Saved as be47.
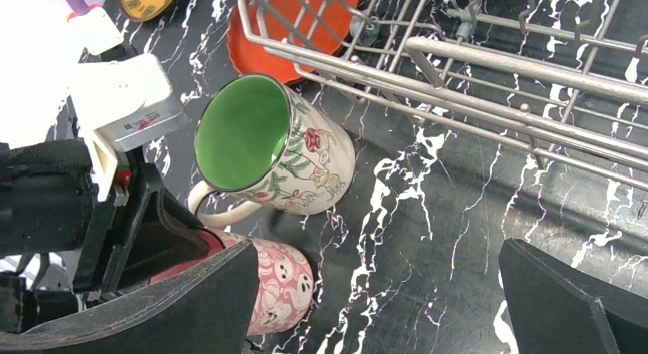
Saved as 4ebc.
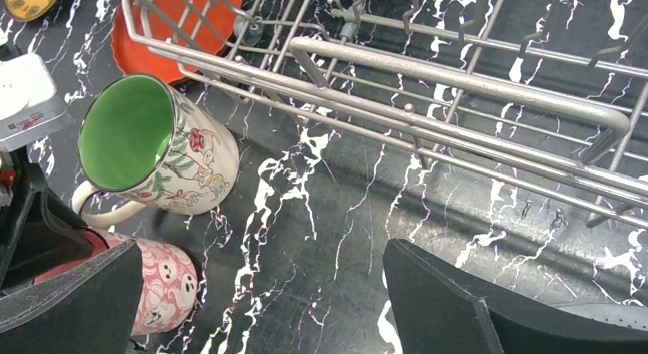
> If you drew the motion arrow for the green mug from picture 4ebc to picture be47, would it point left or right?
right
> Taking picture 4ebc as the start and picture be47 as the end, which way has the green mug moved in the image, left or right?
right
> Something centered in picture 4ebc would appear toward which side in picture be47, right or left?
right
